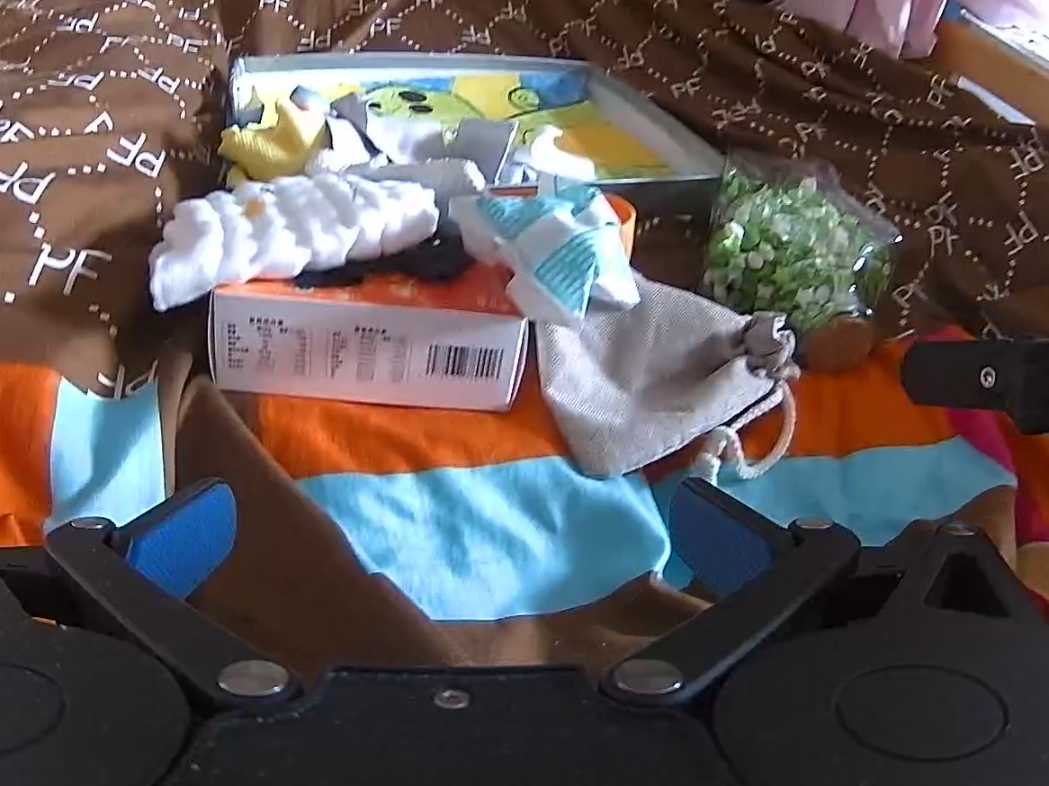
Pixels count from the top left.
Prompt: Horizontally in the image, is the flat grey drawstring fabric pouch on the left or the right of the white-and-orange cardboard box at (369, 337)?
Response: right

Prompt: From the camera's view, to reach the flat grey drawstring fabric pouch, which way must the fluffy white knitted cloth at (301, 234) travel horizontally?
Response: right

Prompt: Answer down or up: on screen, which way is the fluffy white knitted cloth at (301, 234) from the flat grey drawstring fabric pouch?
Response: up

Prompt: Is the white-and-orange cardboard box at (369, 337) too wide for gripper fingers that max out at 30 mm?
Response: Yes.

